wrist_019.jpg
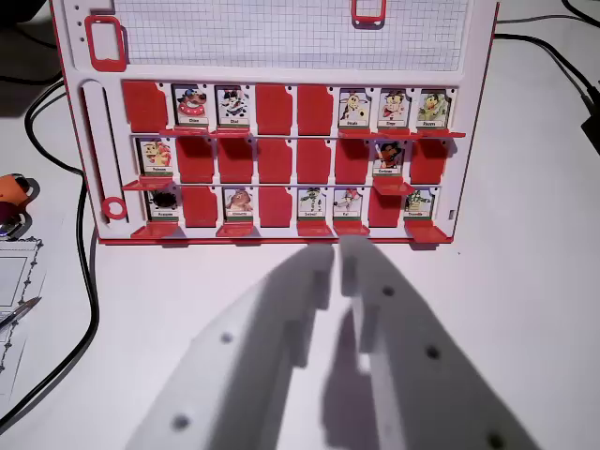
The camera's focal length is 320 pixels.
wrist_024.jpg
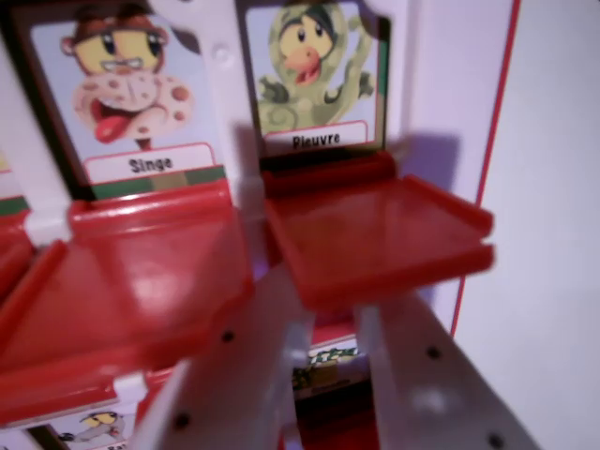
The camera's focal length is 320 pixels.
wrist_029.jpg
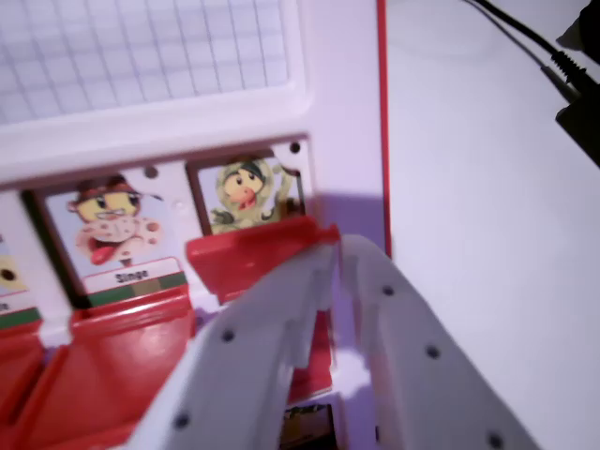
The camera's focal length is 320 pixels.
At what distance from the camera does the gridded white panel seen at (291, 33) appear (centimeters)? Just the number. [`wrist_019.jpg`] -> 23.3
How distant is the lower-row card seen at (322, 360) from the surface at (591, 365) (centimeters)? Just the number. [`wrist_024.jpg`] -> 12.5
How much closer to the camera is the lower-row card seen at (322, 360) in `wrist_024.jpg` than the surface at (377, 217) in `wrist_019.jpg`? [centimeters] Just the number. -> 18.9
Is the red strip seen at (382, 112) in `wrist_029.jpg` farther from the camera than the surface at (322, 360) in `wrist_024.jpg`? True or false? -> false
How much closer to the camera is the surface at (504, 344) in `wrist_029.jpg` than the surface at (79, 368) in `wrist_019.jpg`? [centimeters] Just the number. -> 8.5
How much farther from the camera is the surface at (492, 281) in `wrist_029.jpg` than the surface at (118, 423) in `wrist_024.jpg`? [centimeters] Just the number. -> 8.0
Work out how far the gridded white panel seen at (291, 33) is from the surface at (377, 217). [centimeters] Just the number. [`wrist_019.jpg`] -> 16.0
